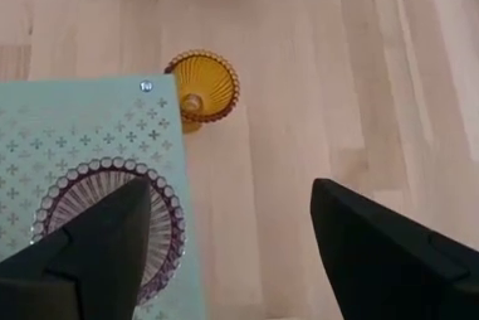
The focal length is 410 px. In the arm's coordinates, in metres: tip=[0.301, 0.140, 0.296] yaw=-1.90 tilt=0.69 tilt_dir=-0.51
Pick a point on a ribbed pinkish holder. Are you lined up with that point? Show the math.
Ribbed pinkish holder: at (160, 232)
Going straight down, the gripper lands at: (161, 241)
Error right in the picture ≈ -0.015 m
Error up in the picture ≈ -0.005 m, ignoring height (the point only appears above the landing spot because of the viewpoint)
Picture right, in the arm's axes = (cos(yaw), sin(yaw)) = (cos(-1.90), sin(-1.90)) = (-0.323, -0.946)
Picture up, in the arm's axes = (-sin(yaw), cos(yaw)) = (0.946, -0.323)
Move = error right × picture right + error up × picture up = -0.015 × (-0.323, -0.946) + (-0.005) × (0.946, -0.323) = (0.000, 0.016) m
Goal = tip + move = (0.301, 0.140) + (0.000, 0.016) = (0.301, 0.156) m
Distance to move = √(0.000² + 0.016²) = 0.016 m
Lined up (within 0.02 m)? 0.016 < 0.02, so yes
